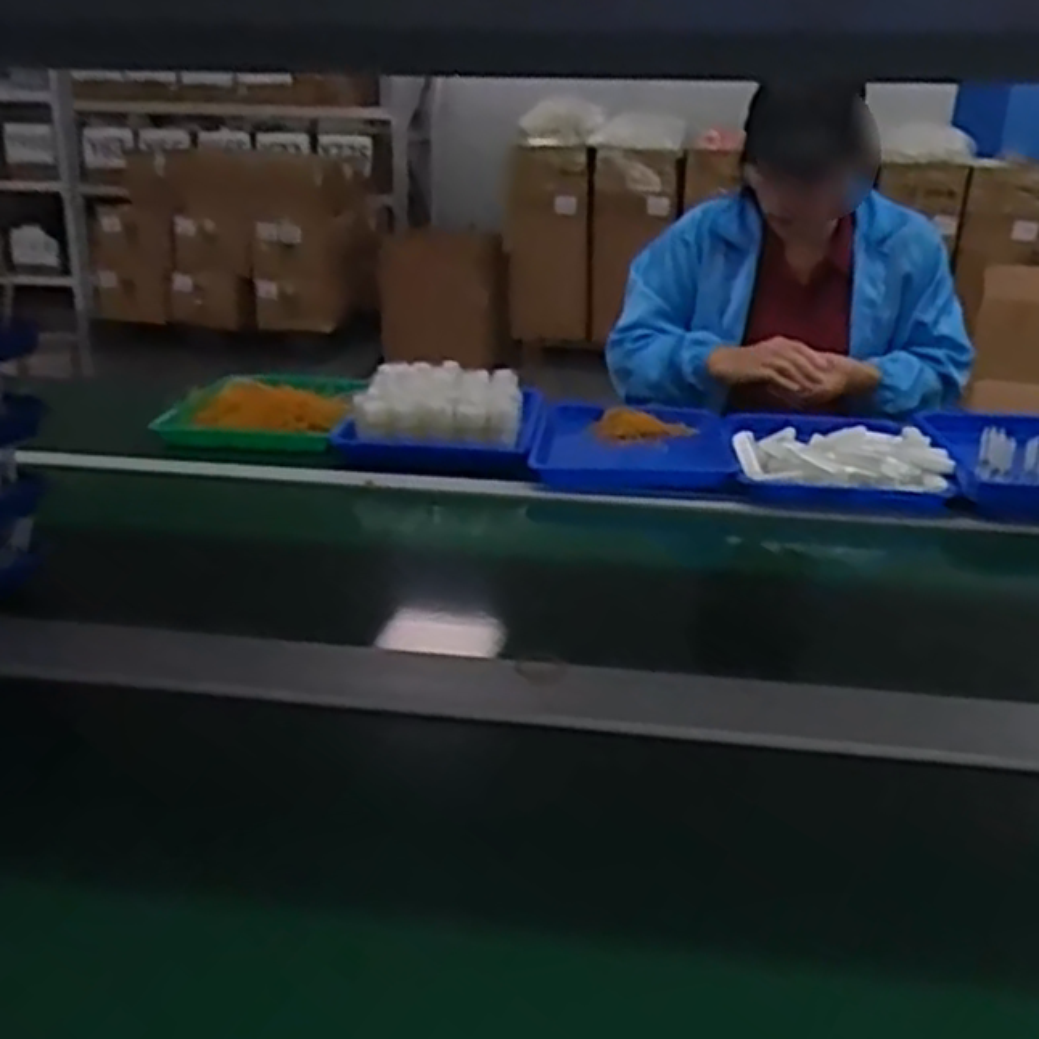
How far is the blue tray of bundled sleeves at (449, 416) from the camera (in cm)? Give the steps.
Opposite edges: (333, 431), (534, 435)
True size ≈ 25.8 cm
Size in the image = sqrt((534 - 333)^2 + (435 - 431)^2) = 201 px
Focal length ≈ 1060 px
Depth = focal length * true size / size in the image = 1060 * 25.8 / 201 = 136.1 cm
